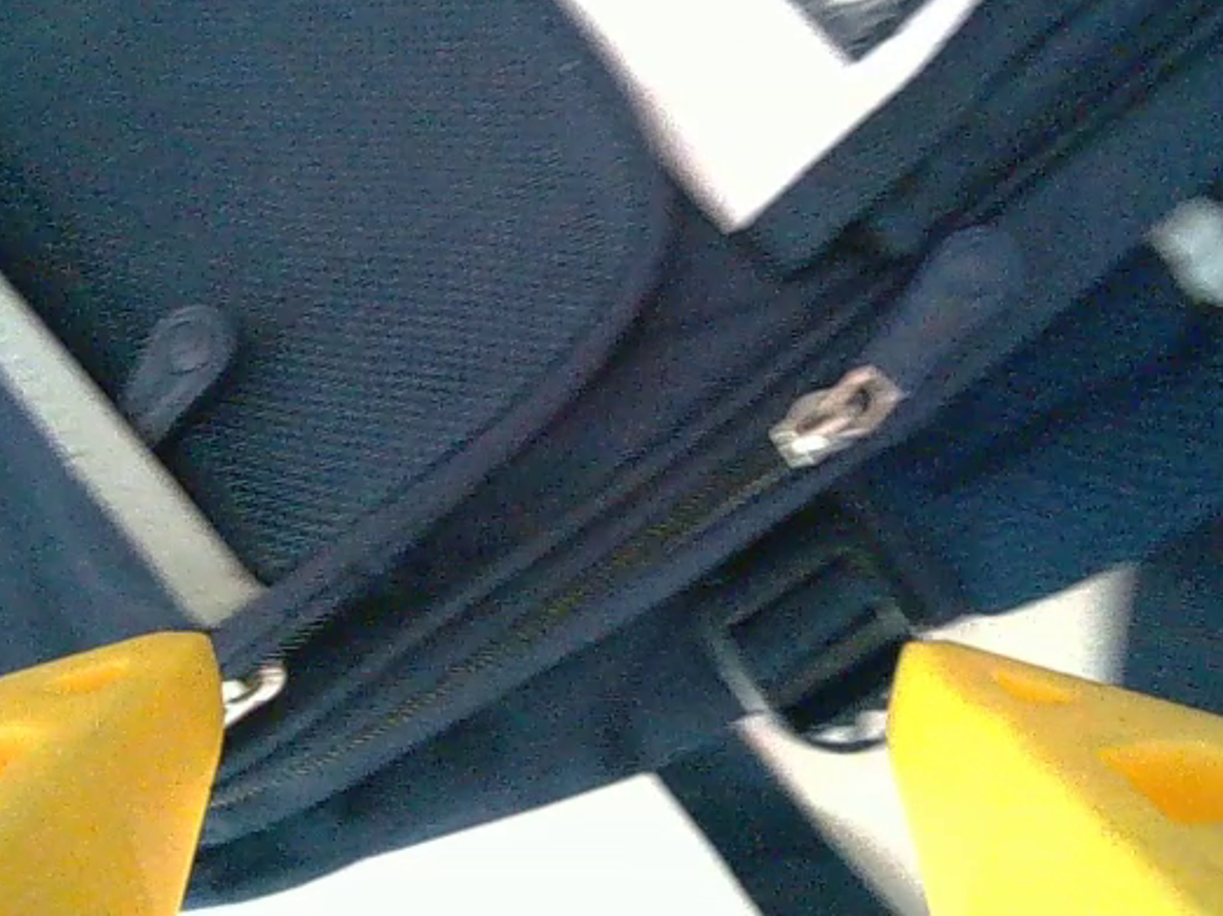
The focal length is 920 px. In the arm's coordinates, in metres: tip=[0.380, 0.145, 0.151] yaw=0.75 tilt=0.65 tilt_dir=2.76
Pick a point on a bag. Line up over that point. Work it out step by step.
Bag: pixel (577, 458)
Going straight down, the gripper lands at: (667, 598)
Gap right in the image ~ -0.013 m
Gap up in the image ~ 0.023 m
Image right, in the arm's axes = (cos(yaw), sin(yaw)) = (cos(0.75), sin(0.75)) = (0.732, 0.682)
Image up, in the arm's axes = (-sin(yaw), cos(yaw)) = (-0.682, 0.732)
Move = gap right * image right + gap up * image up = -0.013 * (0.732, 0.682) + 0.023 * (-0.682, 0.732) = (-0.025, 0.008) m
New position = tip + move = (0.380, 0.145) + (-0.025, 0.008) = (0.355, 0.153) m
Distance to move = sqrt((-0.025)**2 + 0.008**2) = 0.026 m
Lined up to begin with (within 0.02 m)? 0.026 >= 0.02, so no
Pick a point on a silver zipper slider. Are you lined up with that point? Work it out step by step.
Silver zipper slider: pixel (825, 422)
Going straight down, the gripper lands at: (667, 598)
Gap right in the image ~ 0.026 m
Gap up in the image ~ 0.028 m
Image right, in the arm's axes = (cos(yaw), sin(yaw)) = (cos(0.75), sin(0.75)) = (0.732, 0.682)
Image up, in the arm's axes = (-sin(yaw), cos(yaw)) = (-0.682, 0.732)
Move = gap right * image right + gap up * image up = 0.026 * (0.732, 0.682) + 0.028 * (-0.682, 0.732) = (0.000, 0.038) m
New position = tip + move = (0.380, 0.145) + (0.000, 0.038) = (0.380, 0.183) m
Distance to move = sqrt(0.000**2 + 0.038**2) = 0.038 m
Lined up (within 0.02 m)? 0.038 >= 0.02, so no
